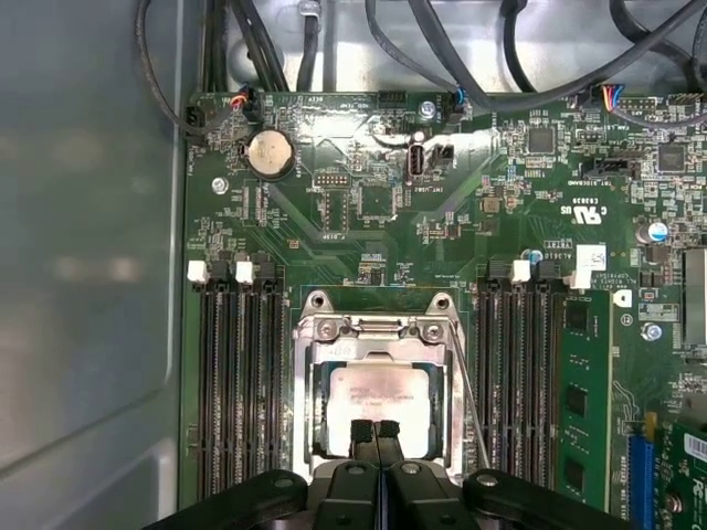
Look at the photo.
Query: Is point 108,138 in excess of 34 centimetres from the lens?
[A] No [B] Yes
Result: [A]
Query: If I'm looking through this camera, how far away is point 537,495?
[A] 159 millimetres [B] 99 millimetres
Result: [B]
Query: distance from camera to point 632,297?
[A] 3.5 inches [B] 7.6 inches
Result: [B]
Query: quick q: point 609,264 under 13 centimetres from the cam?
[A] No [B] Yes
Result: [A]
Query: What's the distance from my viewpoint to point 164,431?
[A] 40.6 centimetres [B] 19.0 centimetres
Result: [B]
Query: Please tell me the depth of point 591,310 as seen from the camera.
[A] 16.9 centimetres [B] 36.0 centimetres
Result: [A]
